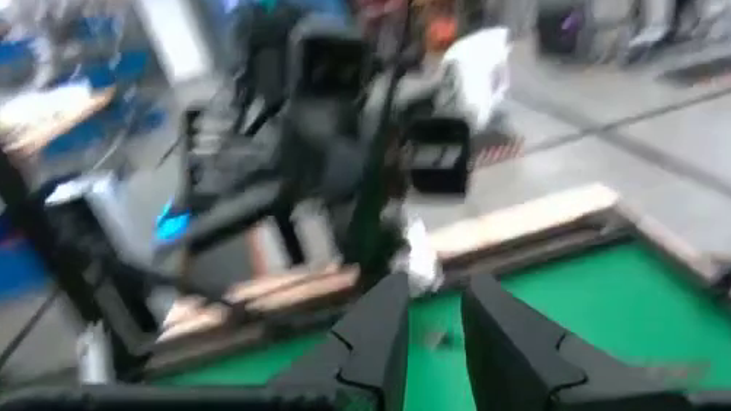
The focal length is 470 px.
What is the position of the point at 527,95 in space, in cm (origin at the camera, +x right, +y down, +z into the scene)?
(146.8, -99.0, 419.4)

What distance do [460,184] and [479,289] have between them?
9.38 inches

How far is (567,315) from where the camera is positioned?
0.558m

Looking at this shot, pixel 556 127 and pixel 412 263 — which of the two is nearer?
pixel 412 263

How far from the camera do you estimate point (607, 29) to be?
4.408 meters

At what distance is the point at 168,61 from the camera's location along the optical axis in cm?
516.6

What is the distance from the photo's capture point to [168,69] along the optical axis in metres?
5.174

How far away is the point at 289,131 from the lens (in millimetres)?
282

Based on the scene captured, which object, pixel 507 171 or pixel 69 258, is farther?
pixel 507 171

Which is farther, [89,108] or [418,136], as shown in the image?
[89,108]

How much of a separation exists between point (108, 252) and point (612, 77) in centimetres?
440.9

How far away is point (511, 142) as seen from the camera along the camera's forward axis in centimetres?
337.0

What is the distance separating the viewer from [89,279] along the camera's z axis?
0.583 m

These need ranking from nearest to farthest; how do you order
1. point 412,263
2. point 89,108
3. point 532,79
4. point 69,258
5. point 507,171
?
1. point 69,258
2. point 412,263
3. point 89,108
4. point 507,171
5. point 532,79

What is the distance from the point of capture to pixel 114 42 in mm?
4923

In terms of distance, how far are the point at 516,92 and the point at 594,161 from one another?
1.796 m

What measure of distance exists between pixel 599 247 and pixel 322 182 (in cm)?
52.3

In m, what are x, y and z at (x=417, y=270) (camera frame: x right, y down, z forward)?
(0.075, 0.093, 0.671)

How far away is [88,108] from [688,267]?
2717mm

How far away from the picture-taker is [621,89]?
3.722m

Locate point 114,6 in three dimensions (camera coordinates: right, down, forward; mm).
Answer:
(-2506, -1986, 4853)

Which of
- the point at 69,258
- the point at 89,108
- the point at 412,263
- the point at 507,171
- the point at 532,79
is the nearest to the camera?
the point at 69,258

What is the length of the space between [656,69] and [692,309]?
14.021ft
